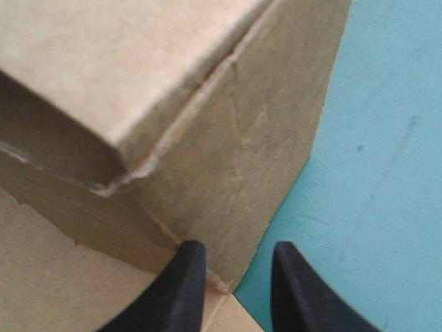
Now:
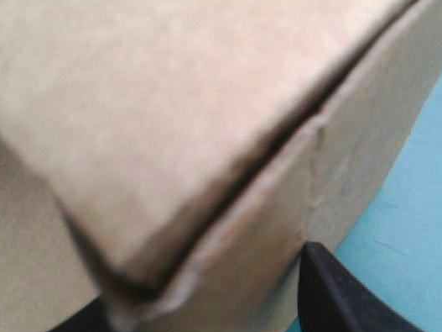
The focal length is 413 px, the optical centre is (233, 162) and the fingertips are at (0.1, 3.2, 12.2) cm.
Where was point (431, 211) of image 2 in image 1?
[345, 185]
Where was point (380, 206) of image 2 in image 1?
[303, 184]
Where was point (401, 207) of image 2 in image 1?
[321, 184]
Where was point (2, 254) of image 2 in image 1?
out of view
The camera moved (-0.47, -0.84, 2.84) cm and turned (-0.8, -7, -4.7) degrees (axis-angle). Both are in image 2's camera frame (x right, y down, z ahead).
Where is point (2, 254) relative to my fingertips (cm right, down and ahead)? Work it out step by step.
In image 1: out of view, so can't triangulate
Depth by eye ≈ 26.5 cm
Right of the camera ≈ -14.6 cm
Down from the camera ≈ 5.8 cm
Offset = (right, down, depth) - fingertips = (-14.6, 5.8, 26.5) - (0.1, 3.2, 12.2) = (-14.7, 2.6, 14.3) cm
Between the fingers? no
